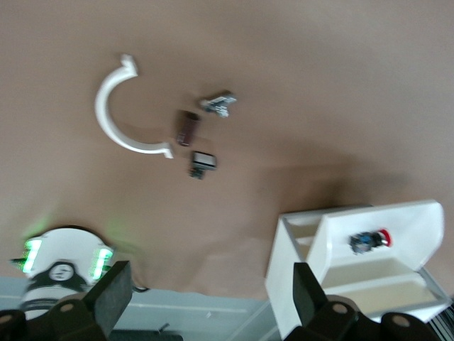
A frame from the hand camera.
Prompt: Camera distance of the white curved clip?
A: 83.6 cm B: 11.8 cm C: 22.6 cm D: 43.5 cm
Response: D

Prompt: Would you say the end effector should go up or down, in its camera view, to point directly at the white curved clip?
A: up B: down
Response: A

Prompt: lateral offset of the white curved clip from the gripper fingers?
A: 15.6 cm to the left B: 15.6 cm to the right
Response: A

